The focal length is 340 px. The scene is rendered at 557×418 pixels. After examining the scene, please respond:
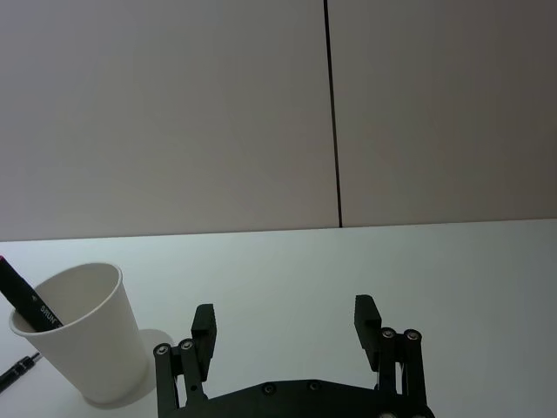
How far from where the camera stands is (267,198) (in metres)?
0.522

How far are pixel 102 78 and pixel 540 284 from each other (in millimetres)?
602

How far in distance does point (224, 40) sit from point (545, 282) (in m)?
0.473

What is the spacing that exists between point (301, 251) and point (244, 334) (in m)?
0.154

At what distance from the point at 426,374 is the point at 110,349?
295 millimetres

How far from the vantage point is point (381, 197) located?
1.626ft

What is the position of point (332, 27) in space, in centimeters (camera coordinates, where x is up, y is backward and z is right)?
(20.7, -38.8, 6.3)

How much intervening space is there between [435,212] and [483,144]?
0.369ft

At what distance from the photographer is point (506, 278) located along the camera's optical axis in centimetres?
40.8

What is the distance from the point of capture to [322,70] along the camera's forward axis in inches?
16.32

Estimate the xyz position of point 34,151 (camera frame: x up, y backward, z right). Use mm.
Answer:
(91, -528, -377)

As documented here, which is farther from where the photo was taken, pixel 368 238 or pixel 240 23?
pixel 368 238

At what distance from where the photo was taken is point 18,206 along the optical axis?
592 millimetres

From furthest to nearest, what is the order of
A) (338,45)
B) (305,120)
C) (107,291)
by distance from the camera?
(305,120) → (338,45) → (107,291)

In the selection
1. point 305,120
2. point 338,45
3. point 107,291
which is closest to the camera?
point 107,291

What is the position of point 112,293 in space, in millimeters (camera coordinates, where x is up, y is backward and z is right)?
(-73, -292, -141)

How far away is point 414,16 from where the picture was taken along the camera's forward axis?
14.60 inches

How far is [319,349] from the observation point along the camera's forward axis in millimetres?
363

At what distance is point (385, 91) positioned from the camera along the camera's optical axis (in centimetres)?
41.7

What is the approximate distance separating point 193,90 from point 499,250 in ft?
1.485

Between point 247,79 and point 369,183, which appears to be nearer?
point 247,79

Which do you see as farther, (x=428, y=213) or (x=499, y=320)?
(x=428, y=213)

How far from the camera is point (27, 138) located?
0.516 meters
